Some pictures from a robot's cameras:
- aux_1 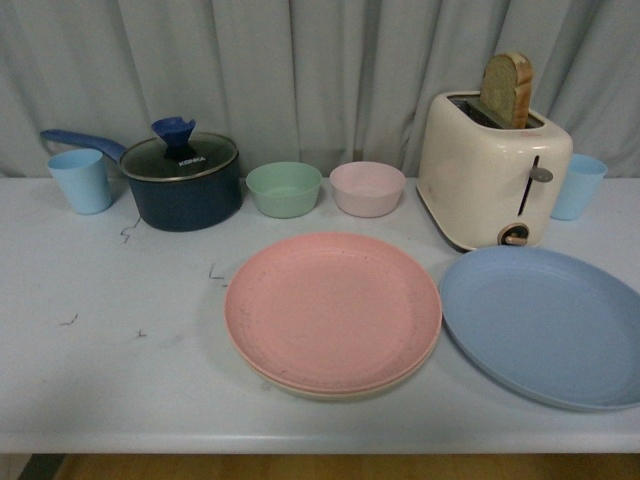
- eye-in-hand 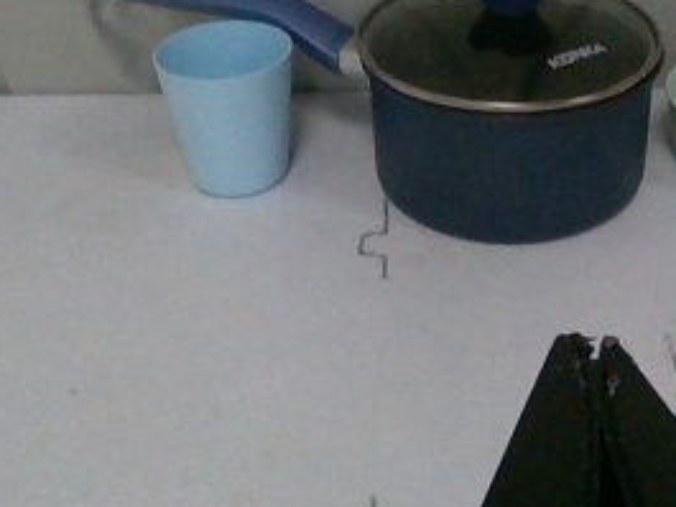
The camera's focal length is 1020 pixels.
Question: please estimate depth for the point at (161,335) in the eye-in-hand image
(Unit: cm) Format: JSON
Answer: {"estimate_cm": 51.9}

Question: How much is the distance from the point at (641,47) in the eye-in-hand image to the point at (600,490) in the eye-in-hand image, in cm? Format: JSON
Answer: {"estimate_cm": 48.3}

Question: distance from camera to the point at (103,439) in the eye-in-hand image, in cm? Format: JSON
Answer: {"estimate_cm": 47.0}

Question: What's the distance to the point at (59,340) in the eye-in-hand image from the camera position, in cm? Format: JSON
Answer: {"estimate_cm": 52.4}

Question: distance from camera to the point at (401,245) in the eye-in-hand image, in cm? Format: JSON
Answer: {"estimate_cm": 55.9}

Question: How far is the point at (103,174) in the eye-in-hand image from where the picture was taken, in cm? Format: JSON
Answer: {"estimate_cm": 63.3}

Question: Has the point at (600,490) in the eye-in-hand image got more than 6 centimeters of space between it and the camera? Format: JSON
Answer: {"estimate": true}

